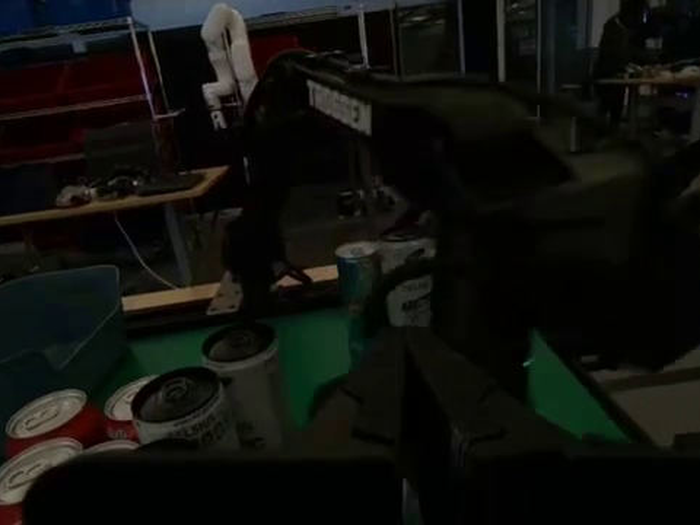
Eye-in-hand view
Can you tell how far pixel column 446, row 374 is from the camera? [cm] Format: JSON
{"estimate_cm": 7.8}
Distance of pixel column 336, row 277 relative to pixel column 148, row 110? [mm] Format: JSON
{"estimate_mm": 3182}
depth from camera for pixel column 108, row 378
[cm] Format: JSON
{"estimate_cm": 62.0}
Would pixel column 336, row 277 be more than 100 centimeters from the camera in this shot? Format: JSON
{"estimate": false}
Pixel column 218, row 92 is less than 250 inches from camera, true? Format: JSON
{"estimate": true}
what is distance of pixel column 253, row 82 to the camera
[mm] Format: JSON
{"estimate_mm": 2514}
